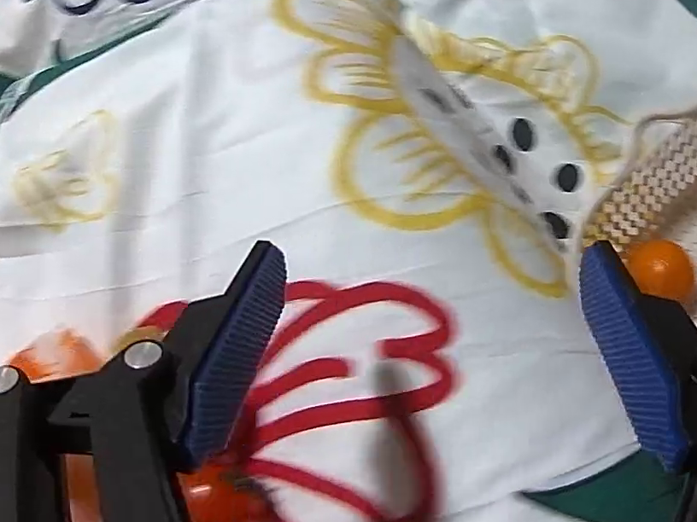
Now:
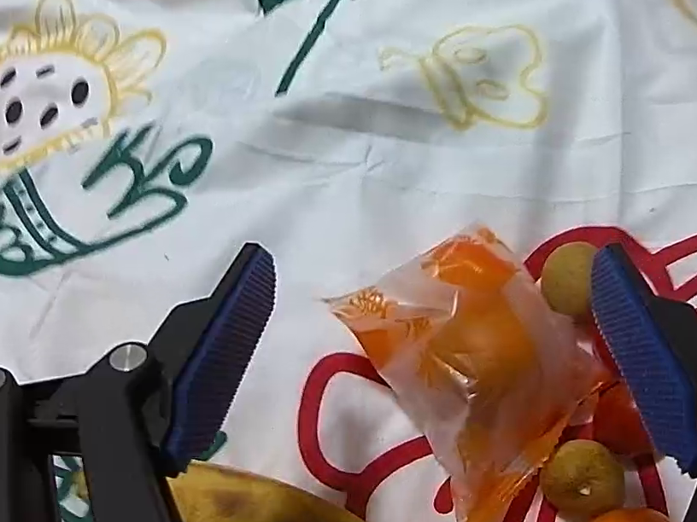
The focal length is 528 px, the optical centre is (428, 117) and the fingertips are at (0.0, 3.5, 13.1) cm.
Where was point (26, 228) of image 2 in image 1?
out of view
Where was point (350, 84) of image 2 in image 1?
out of view
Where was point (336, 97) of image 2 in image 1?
out of view
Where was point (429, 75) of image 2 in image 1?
[21, 192]
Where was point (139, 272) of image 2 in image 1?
out of view
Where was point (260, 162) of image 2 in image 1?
out of view
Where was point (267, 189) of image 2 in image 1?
out of view
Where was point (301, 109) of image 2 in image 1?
out of view
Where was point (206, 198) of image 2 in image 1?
out of view
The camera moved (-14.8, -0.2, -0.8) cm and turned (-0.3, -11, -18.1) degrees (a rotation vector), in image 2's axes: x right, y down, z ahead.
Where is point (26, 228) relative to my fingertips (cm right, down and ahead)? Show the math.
Same point in image 1: out of view, so can't triangulate
Depth by eye: about 16.4 cm
Right of the camera: about -16.3 cm
Down from the camera: about 4.5 cm
From the fingertips = (right, down, depth) - fingertips = (-16.3, 4.5, 16.4) - (0.0, 3.5, 13.1) = (-16.3, 1.0, 3.3) cm
Is that point where the fingertips would close? no
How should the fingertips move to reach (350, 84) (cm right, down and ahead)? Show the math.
Same point in image 1: out of view, so can't triangulate
Depth by eye: about 22.5 cm
Right of the camera = (x - centre x) * depth / focal length = (350 - 428) * 22.5 / 528 = -3.3 cm
Down from the camera = (y - centre y) * depth / focal length = (84 - 117) * 22.5 / 528 = -1.4 cm
From the fingertips = (right, down, depth) - fingertips = (-3.3, -1.4, 22.5) - (0.0, 3.5, 13.1) = (-3.3, -4.9, 9.4) cm
Is that point where the fingertips would close? no
